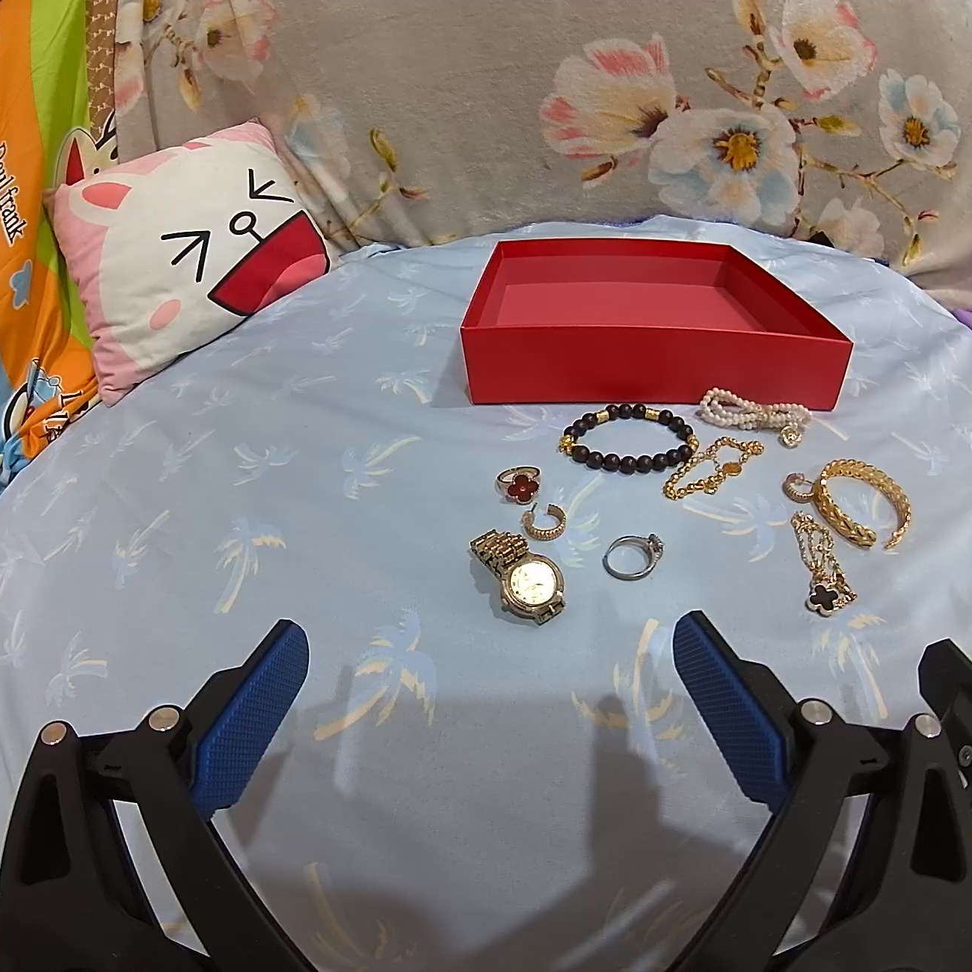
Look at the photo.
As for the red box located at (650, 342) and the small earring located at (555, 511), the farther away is the red box.
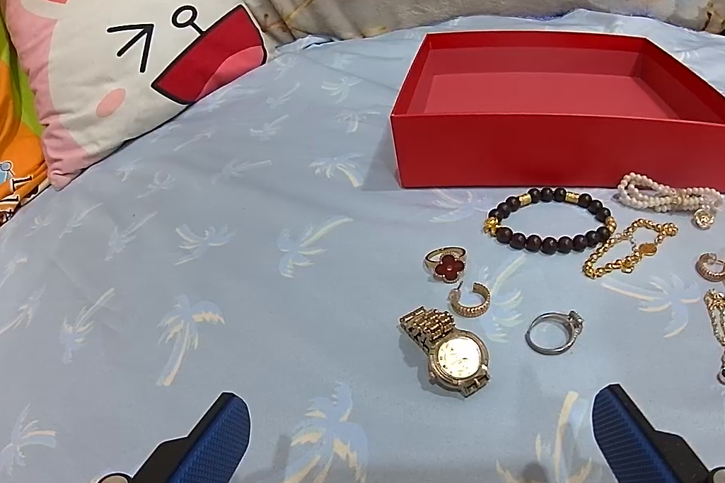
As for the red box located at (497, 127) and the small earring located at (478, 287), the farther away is the red box.
